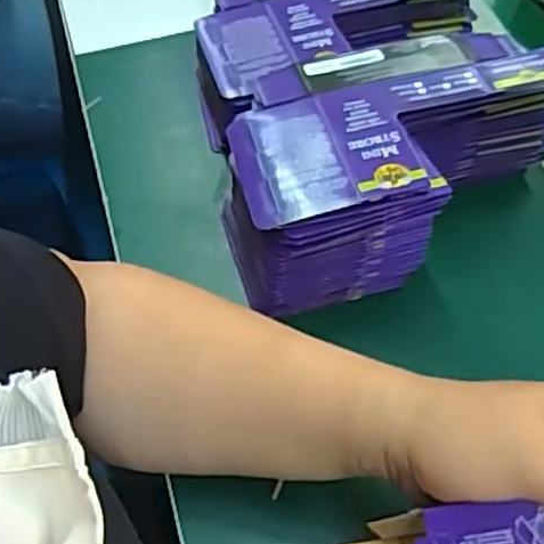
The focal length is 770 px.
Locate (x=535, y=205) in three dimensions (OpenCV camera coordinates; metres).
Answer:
(0.183, -0.046, 0.540)

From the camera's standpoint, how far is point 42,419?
0.27 m

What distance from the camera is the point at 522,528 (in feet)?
0.97

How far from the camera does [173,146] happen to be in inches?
21.99

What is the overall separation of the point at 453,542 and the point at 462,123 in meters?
0.27

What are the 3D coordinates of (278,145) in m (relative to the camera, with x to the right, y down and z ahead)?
(0.004, -0.073, 0.447)

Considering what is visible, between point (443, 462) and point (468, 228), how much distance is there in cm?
23.0

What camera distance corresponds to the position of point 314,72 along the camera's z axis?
1.608 feet

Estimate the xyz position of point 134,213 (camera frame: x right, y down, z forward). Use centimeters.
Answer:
(-9.3, -3.9, 51.6)

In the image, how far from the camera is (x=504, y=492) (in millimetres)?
295

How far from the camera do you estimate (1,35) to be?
0.86 m

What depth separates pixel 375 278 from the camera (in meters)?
0.46

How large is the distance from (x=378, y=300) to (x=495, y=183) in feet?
0.39

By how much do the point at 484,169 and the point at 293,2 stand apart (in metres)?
0.19

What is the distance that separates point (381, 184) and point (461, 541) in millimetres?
187

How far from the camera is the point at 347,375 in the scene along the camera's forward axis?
0.35 m

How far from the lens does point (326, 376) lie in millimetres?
350
